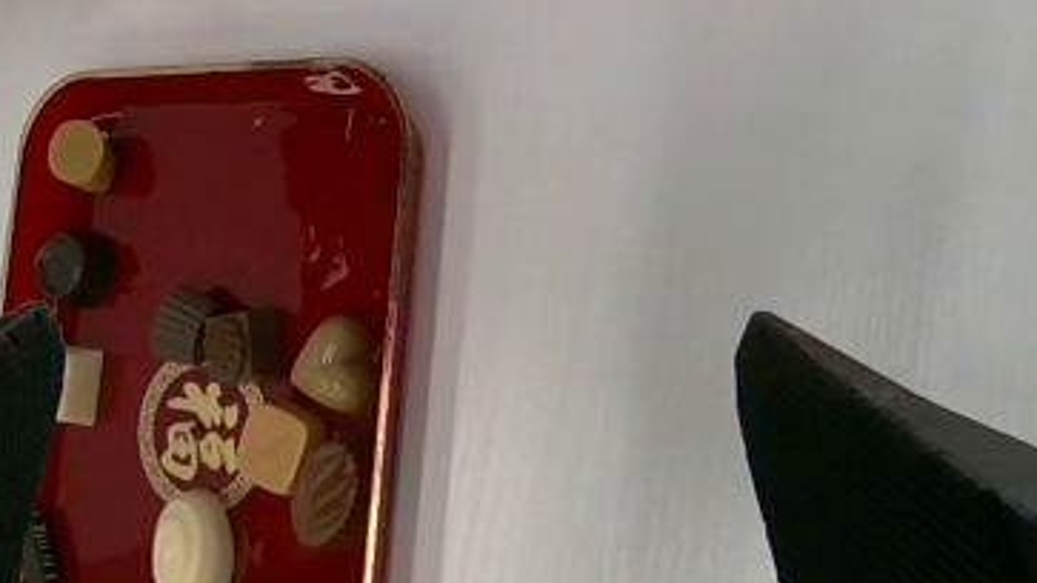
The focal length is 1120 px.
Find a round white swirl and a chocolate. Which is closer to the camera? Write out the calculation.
Round white swirl: pixel (192, 547), depth: about 35.3 cm
Chocolate: pixel (78, 258), depth: about 39.3 cm
Depths: 35.3 < 39.3
Closer: round white swirl
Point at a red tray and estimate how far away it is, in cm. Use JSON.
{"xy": [269, 181], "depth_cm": 37.2}
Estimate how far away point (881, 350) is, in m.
0.27
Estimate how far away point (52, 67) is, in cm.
43.7
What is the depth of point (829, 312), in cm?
28.2
